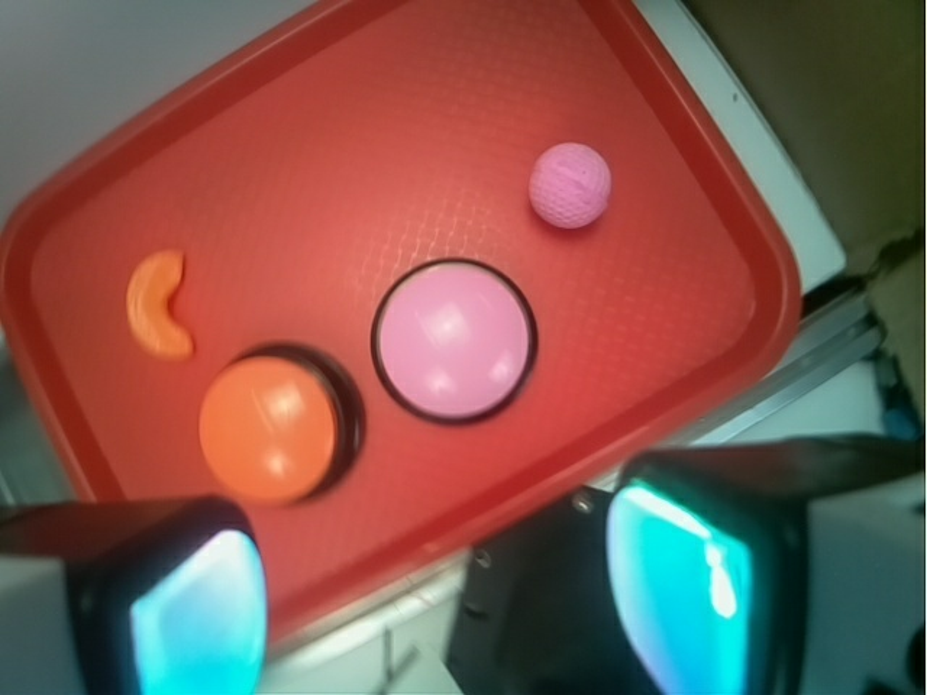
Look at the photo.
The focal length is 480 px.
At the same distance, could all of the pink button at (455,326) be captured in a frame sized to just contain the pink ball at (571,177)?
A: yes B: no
B
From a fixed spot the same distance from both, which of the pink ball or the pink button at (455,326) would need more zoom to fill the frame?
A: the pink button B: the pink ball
B
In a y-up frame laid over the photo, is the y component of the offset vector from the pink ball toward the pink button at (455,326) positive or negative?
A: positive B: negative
B
